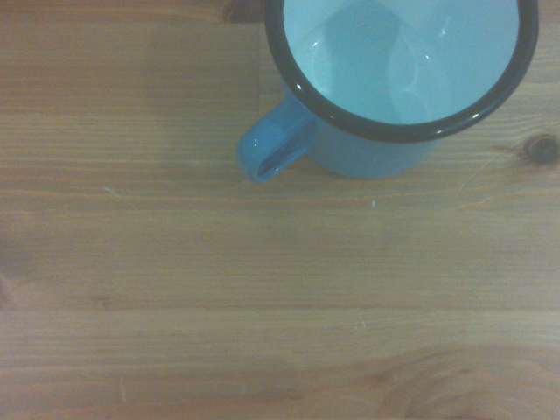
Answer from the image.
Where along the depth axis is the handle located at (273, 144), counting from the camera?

About 18.2 cm

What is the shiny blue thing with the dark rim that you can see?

It is a mug.

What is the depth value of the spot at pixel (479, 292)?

About 24.0 cm

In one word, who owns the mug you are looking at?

Unknown

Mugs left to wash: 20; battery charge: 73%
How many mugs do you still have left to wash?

I have 20 mugs left to wash.

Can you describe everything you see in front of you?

I see a blue mug with a dark rim and a pale blue inside, standing on a wooden surface. The mug is partly cut off by the top of the view, and it looks empty. The wood has visible grain, a few light scratches and some knots.

